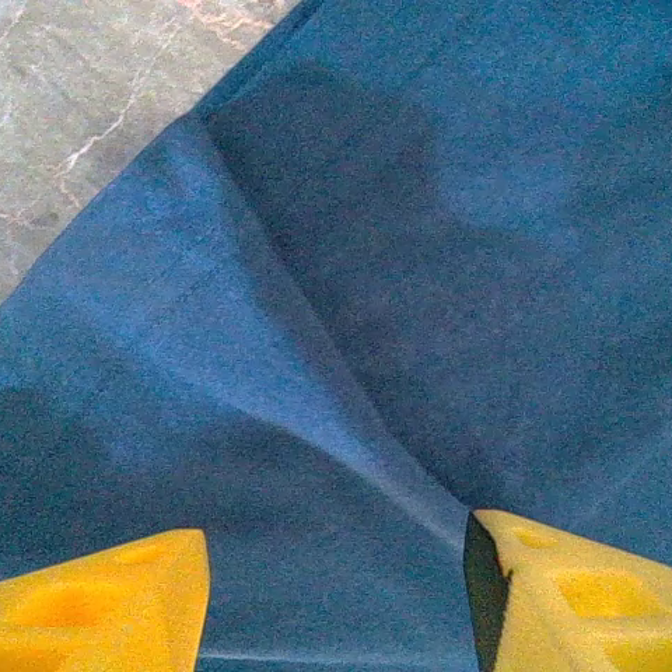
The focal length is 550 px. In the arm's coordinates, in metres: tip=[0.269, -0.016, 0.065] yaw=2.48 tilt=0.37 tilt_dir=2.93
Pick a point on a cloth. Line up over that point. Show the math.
Cloth: pixel (307, 324)
Spot straight below the gripper: (272, 422)
Offset right in the picture: about 0.011 m
Offset up in the picture: about 0.024 m
Picture right, in the arm's axes = (cos(yaw), sin(yaw)) = (cos(2.48), sin(2.48)) = (-0.789, 0.614)
Picture up, in the arm's axes = (-sin(yaw), cos(yaw)) = (-0.614, -0.789)
Move = offset right * picture right + offset up * picture up = 0.011 * (-0.789, 0.614) + 0.024 * (-0.614, -0.789) = (-0.023, -0.012) m
Target = tip + move = (0.269, -0.016) + (-0.023, -0.012) = (0.246, -0.028) m
Distance to move = sqrt((-0.023)^2 + (-0.012)^2) = 0.026 m
Lined up before the move (within 0.02 m)? 0.026 >= 0.02, so no
